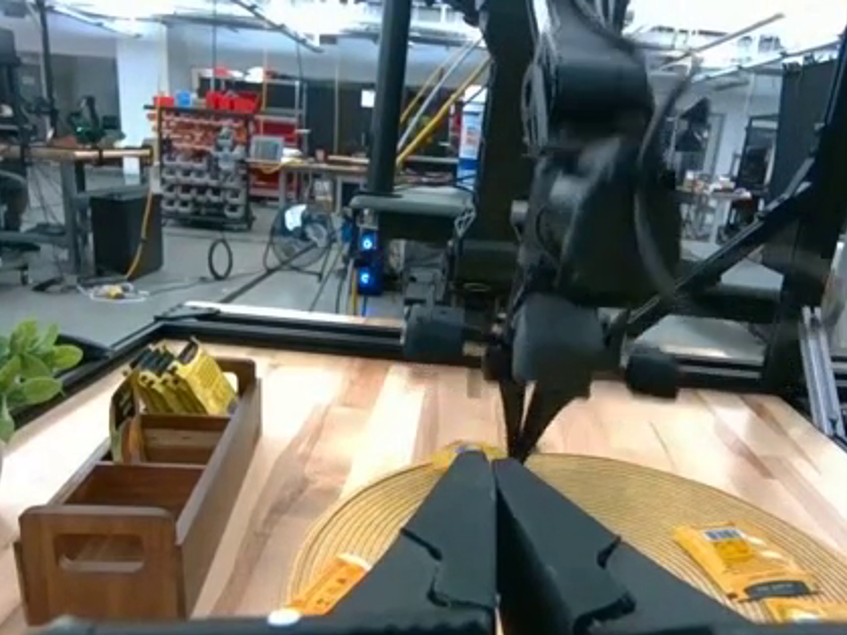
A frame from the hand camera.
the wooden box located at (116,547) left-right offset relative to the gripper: Left 17.0 centimeters
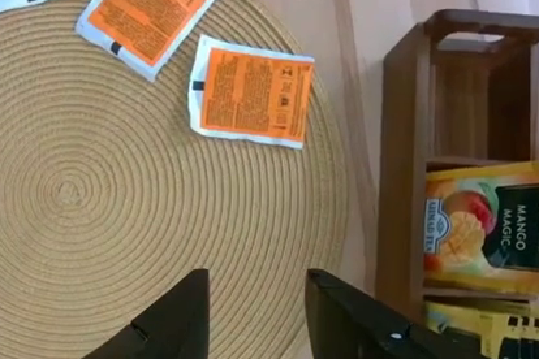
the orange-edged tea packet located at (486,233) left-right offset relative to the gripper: Right 13.0 centimeters
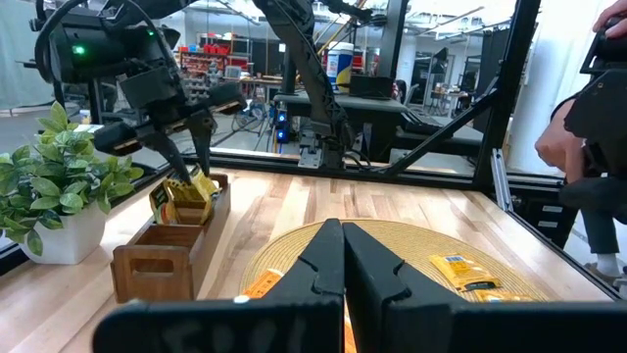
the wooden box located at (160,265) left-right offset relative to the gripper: Left 17.0 centimeters
